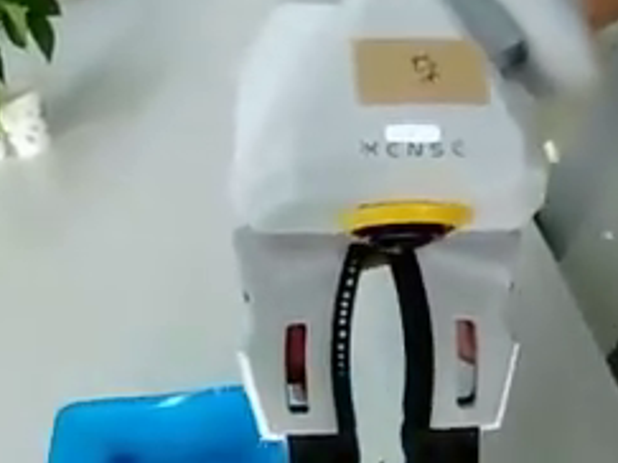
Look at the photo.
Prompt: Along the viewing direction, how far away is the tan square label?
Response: 3.8in.

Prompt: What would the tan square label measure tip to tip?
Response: 1.0in.

